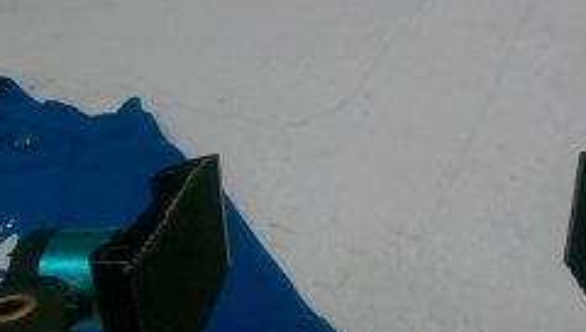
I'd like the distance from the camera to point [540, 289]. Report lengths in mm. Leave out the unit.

176

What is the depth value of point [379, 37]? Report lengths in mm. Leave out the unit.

332

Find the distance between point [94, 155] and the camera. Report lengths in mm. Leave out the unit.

291

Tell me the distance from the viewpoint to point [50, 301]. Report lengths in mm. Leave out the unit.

70

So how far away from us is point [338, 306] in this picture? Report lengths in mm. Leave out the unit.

192

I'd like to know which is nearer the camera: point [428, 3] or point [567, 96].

point [567, 96]

